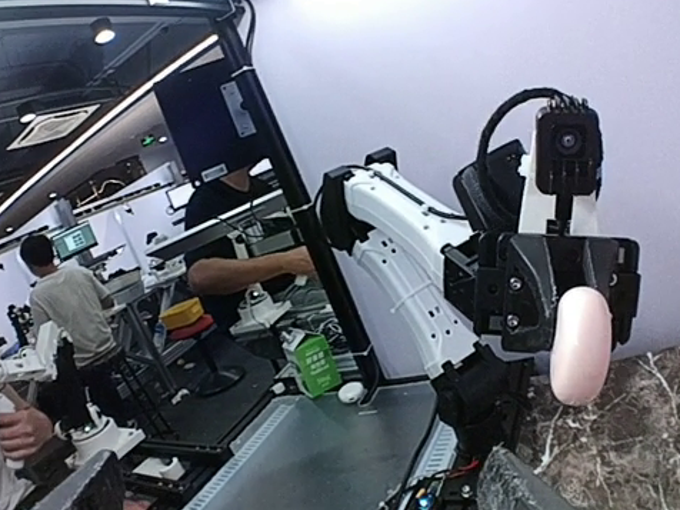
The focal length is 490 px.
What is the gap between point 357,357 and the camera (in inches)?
34.57

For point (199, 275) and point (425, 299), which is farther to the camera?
point (199, 275)

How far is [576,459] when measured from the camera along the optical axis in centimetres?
51.0

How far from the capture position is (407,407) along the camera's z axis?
2.550 feet

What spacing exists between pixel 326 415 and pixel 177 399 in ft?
9.255

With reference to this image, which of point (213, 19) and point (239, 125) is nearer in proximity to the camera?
point (213, 19)

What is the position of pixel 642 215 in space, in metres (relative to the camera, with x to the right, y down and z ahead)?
(0.429, -0.051, 0.604)

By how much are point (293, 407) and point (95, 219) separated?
120.13 inches

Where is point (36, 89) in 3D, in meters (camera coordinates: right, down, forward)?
(-3.035, -1.653, 4.060)

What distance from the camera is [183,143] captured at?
90.0 centimetres

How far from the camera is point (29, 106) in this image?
13.084ft

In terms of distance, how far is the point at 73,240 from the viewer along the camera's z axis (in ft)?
10.433

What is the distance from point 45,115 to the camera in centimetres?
411.1

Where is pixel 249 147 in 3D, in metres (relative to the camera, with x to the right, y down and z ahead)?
(-0.180, -0.214, 0.951)

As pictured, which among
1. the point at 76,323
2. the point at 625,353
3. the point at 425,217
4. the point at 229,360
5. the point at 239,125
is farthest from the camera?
the point at 229,360

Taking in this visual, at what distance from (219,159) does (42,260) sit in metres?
2.095

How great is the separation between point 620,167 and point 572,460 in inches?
15.29

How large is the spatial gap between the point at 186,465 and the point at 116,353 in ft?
6.776

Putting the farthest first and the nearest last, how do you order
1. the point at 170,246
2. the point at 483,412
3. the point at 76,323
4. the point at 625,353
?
the point at 76,323 > the point at 170,246 > the point at 625,353 > the point at 483,412

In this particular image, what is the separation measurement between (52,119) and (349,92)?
15.566 ft

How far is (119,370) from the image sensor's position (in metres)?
2.846

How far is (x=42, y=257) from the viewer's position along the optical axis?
242.8 cm

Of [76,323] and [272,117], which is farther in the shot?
[76,323]
